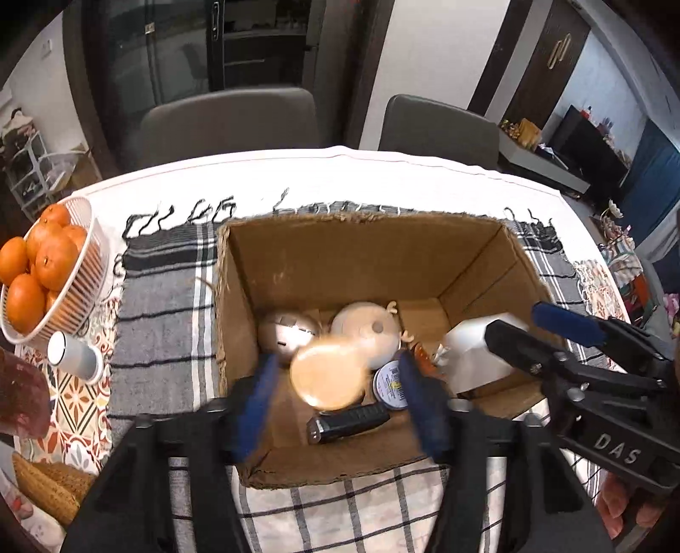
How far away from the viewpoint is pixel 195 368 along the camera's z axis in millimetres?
237

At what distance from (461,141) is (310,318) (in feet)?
1.982

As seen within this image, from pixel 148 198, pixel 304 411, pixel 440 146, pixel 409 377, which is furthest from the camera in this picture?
pixel 440 146

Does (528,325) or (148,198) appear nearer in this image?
(528,325)

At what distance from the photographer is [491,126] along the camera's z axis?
521 mm

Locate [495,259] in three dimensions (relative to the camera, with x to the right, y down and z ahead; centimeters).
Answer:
(14.9, -2.8, 21.3)

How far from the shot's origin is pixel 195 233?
321mm

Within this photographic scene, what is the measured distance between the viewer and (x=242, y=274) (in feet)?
0.613

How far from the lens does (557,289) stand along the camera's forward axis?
0.379 metres

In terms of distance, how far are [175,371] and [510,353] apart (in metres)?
0.291

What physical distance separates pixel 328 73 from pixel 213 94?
42.31 inches

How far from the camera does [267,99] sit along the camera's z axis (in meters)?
0.381

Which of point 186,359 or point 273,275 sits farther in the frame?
point 186,359

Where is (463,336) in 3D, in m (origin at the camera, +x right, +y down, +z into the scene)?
(0.076, 0.028, 0.142)

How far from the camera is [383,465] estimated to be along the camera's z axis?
104 mm

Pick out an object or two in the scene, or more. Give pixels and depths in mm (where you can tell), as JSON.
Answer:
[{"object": "black cylinder", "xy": [349, 421], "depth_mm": 192}, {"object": "cream round toy", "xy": [370, 330], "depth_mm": 244}, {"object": "white square box", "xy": [476, 353], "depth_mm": 135}, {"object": "metallic ball", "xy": [285, 334], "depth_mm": 230}, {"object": "small white cup", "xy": [72, 353]}, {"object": "open cardboard box", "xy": [298, 251], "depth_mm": 183}]

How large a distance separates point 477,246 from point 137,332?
38.0 centimetres

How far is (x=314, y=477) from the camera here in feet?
0.318
